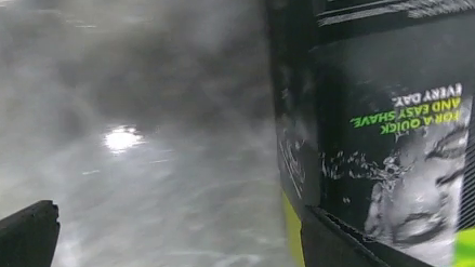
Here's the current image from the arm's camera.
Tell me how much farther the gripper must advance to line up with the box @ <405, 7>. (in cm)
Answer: 2.7 centimeters
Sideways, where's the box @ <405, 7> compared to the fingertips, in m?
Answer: Right: 0.063 meters
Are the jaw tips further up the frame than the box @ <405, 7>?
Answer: No
